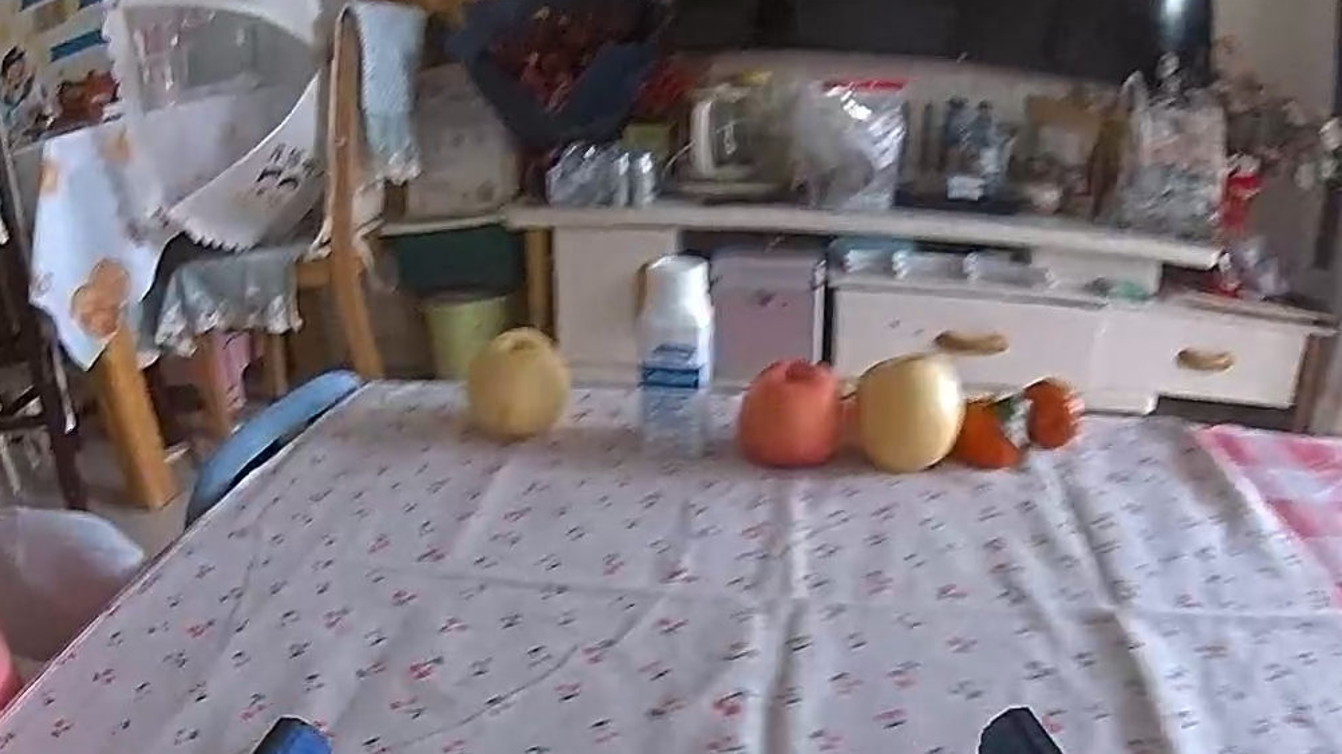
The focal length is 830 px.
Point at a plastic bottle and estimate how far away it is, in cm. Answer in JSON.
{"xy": [677, 354], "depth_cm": 55.8}
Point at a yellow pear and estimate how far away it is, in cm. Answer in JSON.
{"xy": [518, 382], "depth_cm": 59.7}
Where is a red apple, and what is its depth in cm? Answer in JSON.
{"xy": [793, 414], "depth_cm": 54.5}
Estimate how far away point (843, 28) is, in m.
1.51
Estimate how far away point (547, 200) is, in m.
1.57
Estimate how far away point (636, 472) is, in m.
0.58
